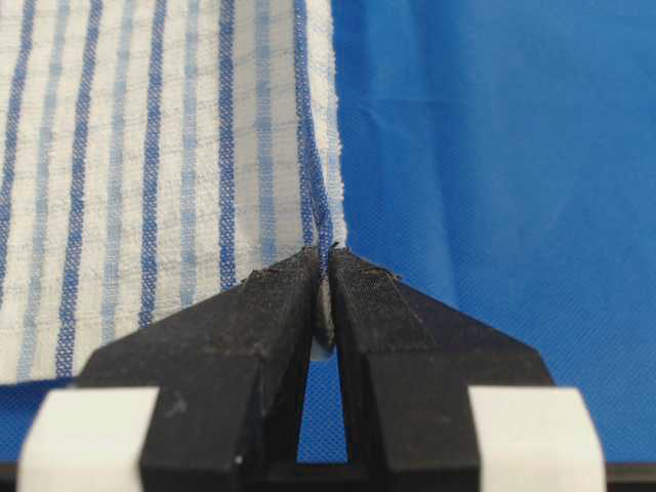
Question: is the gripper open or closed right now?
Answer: it's closed, or very nearly, with its fingertips pinched together.

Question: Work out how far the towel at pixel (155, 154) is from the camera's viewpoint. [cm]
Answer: 19.3 cm.

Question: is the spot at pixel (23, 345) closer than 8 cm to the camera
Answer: No.

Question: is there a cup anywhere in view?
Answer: no, there isn't one

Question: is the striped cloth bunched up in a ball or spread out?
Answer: it's spread out mostly flat.

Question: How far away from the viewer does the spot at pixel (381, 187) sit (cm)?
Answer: 20.1 cm.

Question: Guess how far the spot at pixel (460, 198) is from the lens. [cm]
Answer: 20.4 cm.

